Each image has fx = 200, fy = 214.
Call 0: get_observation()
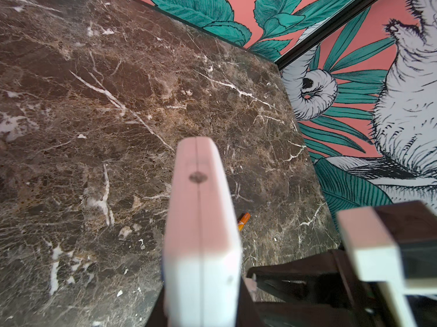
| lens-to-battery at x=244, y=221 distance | 36.9cm |
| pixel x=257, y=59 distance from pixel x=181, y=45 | 30.4cm |
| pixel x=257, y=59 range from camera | 61.6cm |
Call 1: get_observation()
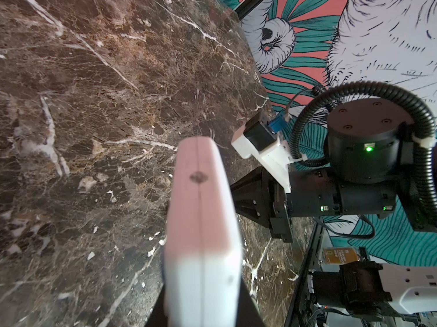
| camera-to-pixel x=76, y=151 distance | 17.5cm |
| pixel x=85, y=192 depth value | 17.3cm |
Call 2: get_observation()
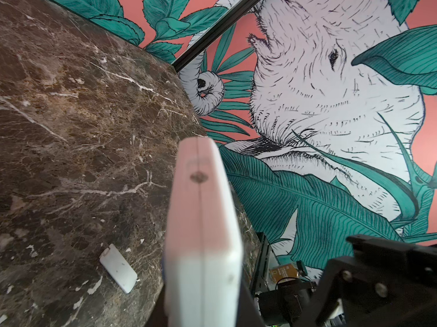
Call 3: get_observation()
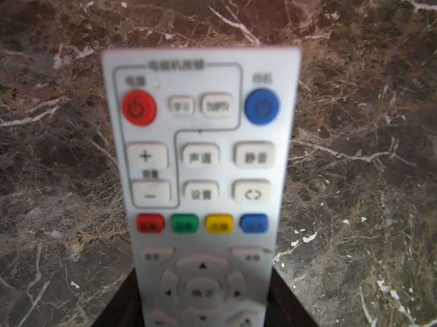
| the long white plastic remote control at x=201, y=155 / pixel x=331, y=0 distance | 38.1cm |
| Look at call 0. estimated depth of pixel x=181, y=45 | 39.7cm |
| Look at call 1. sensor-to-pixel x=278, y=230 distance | 26.0cm |
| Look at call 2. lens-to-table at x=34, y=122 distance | 23.2cm |
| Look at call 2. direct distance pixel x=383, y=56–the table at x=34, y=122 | 83.9cm |
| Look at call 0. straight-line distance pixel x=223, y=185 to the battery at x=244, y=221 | 31.8cm |
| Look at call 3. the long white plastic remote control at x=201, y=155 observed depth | 5.2cm |
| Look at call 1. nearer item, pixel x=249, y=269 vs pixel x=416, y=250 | pixel x=249, y=269 |
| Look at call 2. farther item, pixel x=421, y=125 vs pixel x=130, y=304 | pixel x=421, y=125 |
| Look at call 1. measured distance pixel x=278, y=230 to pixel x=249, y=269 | 11.6cm |
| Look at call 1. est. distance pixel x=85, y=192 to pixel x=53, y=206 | 2.6cm |
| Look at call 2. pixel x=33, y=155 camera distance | 21.7cm |
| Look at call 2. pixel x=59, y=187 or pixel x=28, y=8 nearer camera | pixel x=59, y=187 |
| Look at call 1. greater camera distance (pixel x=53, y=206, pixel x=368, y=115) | pixel x=368, y=115 |
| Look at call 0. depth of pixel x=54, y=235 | 18.8cm |
